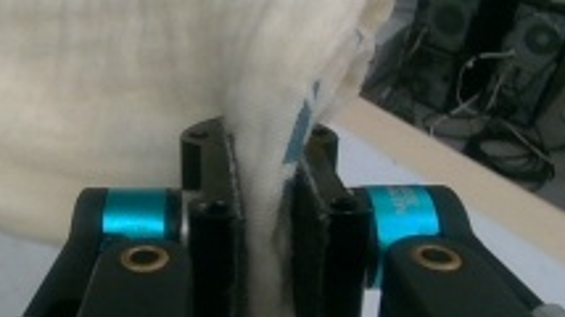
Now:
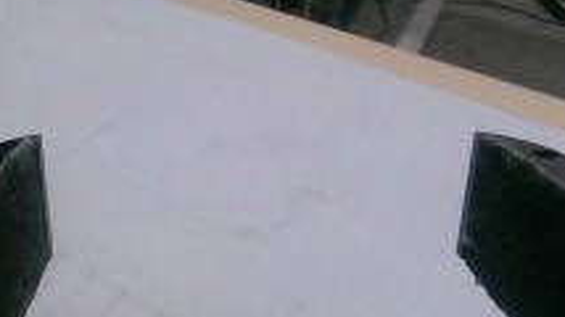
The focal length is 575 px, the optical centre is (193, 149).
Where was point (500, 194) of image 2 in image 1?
on the gripper
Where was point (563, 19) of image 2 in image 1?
out of view
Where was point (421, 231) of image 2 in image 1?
out of view
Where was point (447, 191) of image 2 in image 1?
out of view
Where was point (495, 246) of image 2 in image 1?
on the gripper
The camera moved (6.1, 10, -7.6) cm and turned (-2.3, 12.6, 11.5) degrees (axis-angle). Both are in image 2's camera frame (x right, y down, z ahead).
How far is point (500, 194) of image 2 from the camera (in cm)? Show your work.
Match in image 1: it moves with the camera, so can't triangulate
Depth by eye ≈ 9.2 cm
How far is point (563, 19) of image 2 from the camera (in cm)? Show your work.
Match in image 1: out of view, so can't triangulate
Depth by eye ≈ 191.1 cm
